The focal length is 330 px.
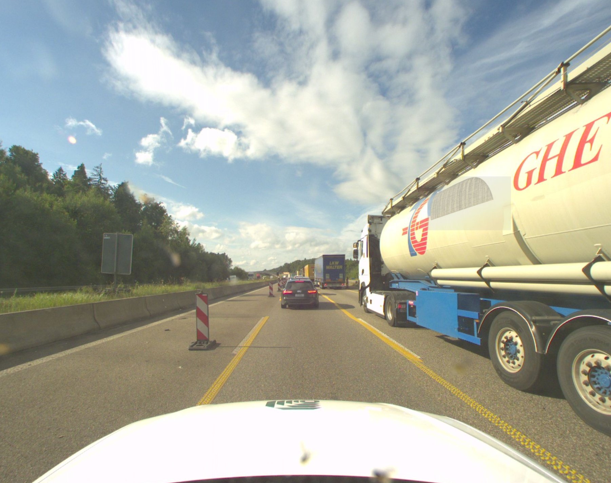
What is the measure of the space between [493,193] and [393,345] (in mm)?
3744

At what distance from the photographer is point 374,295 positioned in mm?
12085

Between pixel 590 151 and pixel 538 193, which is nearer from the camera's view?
pixel 590 151

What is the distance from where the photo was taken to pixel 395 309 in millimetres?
9457

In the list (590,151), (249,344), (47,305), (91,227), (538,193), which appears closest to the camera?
(590,151)

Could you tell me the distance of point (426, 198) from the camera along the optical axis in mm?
7861

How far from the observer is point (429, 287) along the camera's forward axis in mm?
8290

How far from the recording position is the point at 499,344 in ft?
15.4

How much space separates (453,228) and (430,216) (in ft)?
3.35

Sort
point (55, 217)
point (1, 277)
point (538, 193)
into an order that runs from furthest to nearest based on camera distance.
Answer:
point (55, 217) > point (1, 277) > point (538, 193)

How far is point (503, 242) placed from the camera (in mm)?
4840

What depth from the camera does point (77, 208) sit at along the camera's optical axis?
43120mm

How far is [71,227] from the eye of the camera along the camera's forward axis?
38883mm

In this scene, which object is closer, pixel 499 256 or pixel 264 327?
pixel 499 256

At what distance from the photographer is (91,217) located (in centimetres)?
4373

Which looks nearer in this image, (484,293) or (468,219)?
(468,219)

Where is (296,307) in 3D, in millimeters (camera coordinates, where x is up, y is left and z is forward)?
(-3290, 452, 16090)

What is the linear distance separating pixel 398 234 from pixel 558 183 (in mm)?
5414

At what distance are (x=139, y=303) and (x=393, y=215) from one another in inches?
396

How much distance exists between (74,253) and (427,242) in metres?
47.8

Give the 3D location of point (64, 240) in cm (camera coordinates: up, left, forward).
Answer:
(6, 2857, 3768)

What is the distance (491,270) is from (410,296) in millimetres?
4628

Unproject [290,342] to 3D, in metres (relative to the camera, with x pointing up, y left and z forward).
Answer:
(-2.35, 0.36, 7.53)
